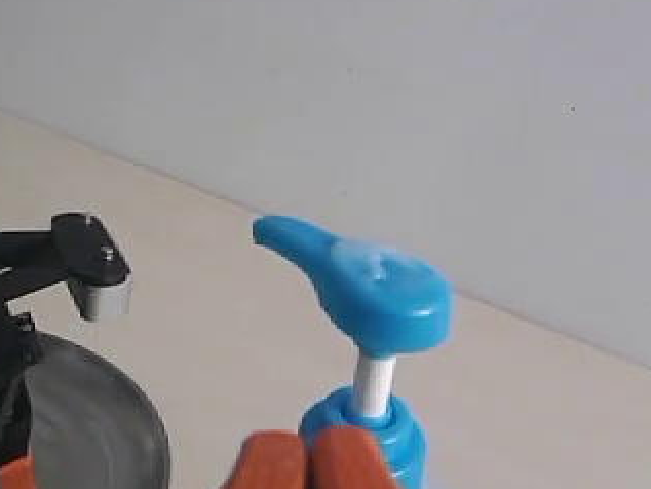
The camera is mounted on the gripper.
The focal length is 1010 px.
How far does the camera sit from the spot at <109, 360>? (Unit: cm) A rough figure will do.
64
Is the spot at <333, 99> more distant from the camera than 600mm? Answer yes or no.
yes
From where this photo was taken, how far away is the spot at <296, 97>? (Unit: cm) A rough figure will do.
78
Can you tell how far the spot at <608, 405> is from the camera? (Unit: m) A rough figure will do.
0.68
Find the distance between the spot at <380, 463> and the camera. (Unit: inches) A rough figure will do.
4
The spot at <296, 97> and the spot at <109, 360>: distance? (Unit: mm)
260
